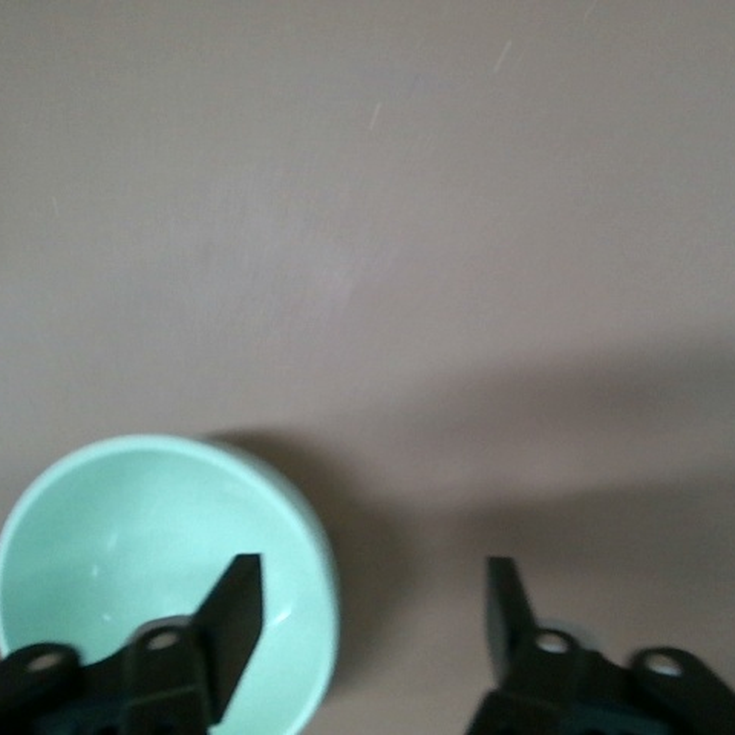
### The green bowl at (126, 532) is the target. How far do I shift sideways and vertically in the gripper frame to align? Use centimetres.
left: 11.8, then down: 2.4

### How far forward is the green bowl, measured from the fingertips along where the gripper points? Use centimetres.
9.7

